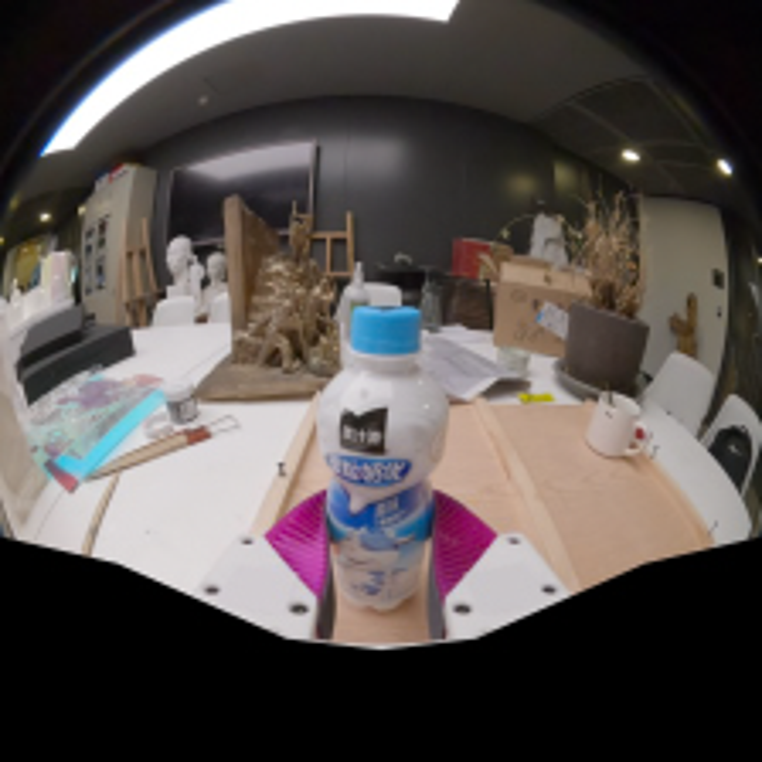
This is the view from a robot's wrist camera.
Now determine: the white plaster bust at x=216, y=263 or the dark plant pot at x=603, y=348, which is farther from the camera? The white plaster bust
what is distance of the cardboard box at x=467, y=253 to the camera Approximately 195.6 centimetres
